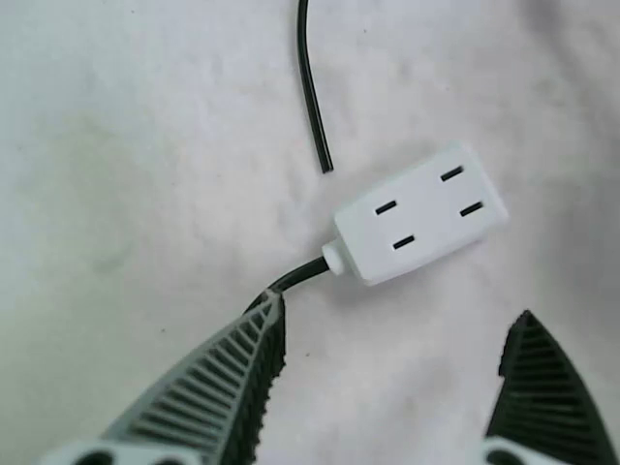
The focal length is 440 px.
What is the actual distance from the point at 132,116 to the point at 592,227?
16.6 centimetres

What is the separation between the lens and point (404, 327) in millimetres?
147

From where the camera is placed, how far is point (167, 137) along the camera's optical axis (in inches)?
6.55

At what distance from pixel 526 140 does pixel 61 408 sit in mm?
194

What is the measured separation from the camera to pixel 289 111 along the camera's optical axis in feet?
0.52

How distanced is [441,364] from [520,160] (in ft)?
0.23

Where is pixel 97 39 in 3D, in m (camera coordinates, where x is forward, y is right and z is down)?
(0.174, -0.084, -0.077)

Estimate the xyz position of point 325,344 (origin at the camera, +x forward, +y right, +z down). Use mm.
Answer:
(151, 6, 38)

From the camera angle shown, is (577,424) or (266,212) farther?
(266,212)

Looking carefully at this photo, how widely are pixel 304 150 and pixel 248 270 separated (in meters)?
0.05

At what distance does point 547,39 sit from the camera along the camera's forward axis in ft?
0.46

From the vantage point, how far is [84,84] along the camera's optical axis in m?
0.17

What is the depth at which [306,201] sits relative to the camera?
0.15 metres

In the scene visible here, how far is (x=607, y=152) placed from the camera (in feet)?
0.45

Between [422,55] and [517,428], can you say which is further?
[422,55]

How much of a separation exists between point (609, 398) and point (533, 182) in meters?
0.07

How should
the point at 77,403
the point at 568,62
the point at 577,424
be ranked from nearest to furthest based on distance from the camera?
the point at 577,424 < the point at 568,62 < the point at 77,403

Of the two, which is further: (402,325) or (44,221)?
(44,221)

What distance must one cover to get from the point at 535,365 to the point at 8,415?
7.56 inches

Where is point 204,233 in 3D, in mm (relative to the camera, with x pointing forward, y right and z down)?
(162, -38, 0)

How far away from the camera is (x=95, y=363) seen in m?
0.17

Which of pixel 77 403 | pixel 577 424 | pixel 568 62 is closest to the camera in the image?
pixel 577 424

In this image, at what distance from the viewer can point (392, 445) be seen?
0.478 ft
